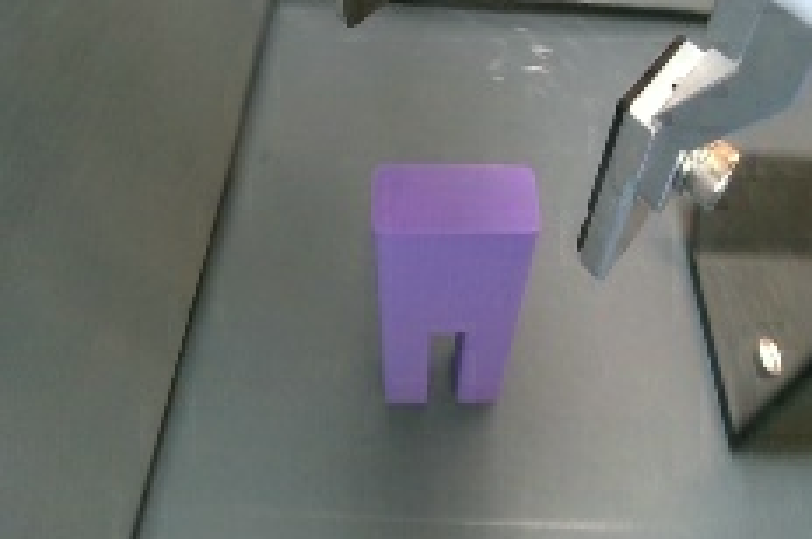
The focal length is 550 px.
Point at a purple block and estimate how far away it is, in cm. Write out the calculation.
Position in the image: (456, 246)
Edge pixels: (379, 283), (526, 283)
Size in the image = 526 - 379 = 147 px
Real size ≈ 5.0 cm
Depth = focal length × real size / size in the image = 550 × 5.0 / 147 = 18.7 cm
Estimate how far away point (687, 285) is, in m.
0.282
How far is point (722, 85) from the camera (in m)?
0.095
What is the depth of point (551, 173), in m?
0.312
